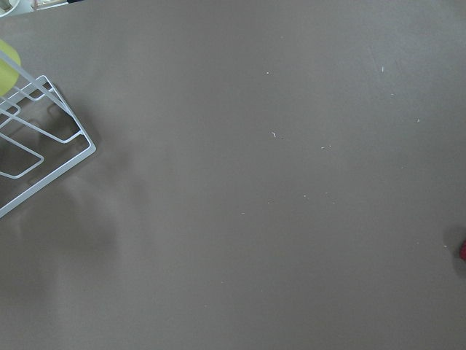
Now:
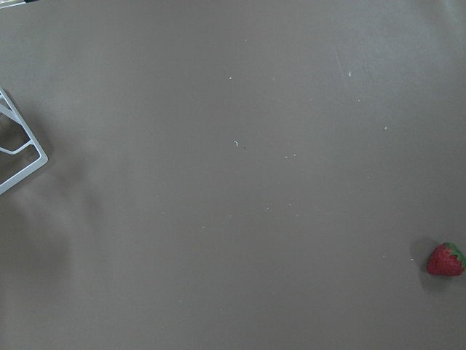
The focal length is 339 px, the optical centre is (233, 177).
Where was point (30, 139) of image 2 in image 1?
[80, 129]
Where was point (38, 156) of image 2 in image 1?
[88, 145]
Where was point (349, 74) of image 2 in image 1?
[382, 70]
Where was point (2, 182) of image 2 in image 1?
[53, 170]
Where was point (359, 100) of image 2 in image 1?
[392, 94]
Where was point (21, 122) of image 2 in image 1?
[71, 113]
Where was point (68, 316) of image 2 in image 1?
[117, 295]
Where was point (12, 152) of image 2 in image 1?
[64, 141]
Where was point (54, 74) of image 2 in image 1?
[100, 69]
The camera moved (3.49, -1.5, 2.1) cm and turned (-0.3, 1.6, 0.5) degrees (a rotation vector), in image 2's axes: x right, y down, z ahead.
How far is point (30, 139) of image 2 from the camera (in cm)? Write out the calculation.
Match in image 1: (80, 129)
Lens distortion: small
Without the rotation = (80, 129) rotated by (0.3, -1.6, -0.5) degrees = (68, 128)
Disparity in x = 68 − 30 = 38 px
Pixels from centre = 68 − 233 = -165 px
Depth = (focal length × move right − pixels from centre × move ahead) / disparity = (339 × 3.49 − (-165) × 2.1) / 38 = (1183.11 − (-346.5)) / 38 = 1529.61 / 38 = 40.3 cm
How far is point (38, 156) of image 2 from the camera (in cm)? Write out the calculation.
Match in image 1: (88, 145)
Lens distortion: small
Without the rotation = (88, 145) rotated by (0.3, -1.6, -0.5) degrees = (76, 144)
Disparity in x = 76 − 38 = 38 px
Pixels from centre = 76 − 233 = -157 px
Depth = (focal length × move right − pixels from centre × move ahead) / disparity = (339 × 3.49 − (-157) × 2.1) / 38 = (1183.11 − (-329.7)) / 38 = 1512.81 / 38 = 39.8 cm
